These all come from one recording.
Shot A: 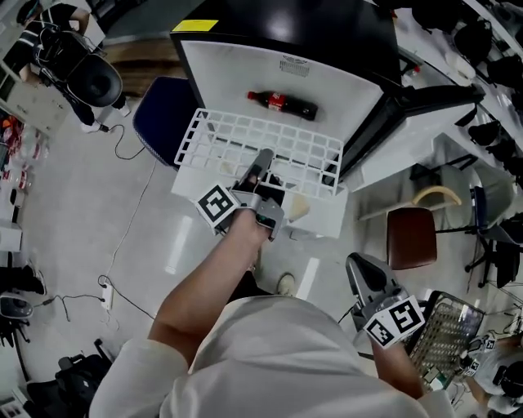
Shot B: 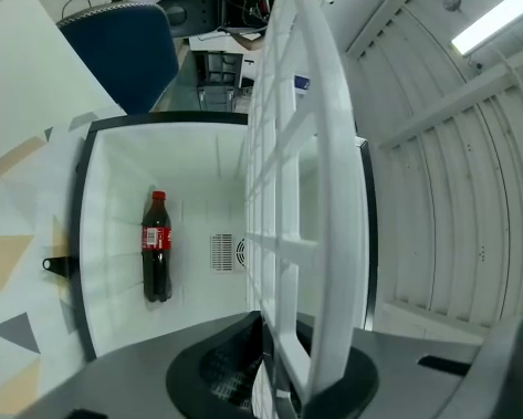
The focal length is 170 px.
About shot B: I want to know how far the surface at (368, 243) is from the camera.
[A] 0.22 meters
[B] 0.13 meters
A
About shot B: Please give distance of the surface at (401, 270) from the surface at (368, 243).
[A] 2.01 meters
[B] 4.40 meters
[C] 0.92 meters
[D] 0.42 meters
A
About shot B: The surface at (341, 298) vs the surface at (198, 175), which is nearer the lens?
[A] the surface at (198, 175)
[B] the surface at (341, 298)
B
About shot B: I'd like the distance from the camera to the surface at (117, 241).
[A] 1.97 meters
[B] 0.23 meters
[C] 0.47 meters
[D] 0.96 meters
B
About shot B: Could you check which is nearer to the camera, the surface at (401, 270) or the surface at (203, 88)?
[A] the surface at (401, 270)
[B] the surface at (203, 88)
A
